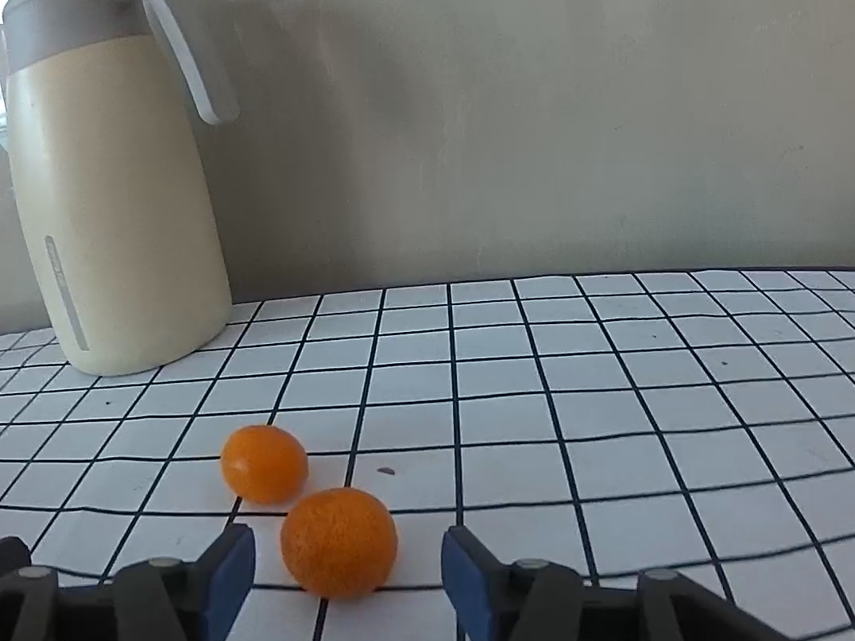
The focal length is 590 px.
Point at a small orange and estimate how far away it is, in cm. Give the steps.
Pixel: (339, 541)
Endpoints: (280, 542), (397, 542)
Size in pixels = 397 - 280 = 117 px
Physical size ≈ 3.8 cm
Depth = focal length × physical size / size in pixels = 590 × 3.8 / 117 = 19.2 cm
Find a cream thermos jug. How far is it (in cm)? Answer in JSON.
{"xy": [106, 164], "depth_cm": 31.3}
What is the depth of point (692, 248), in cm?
40.8
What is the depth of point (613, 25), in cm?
33.7
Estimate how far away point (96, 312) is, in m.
0.346
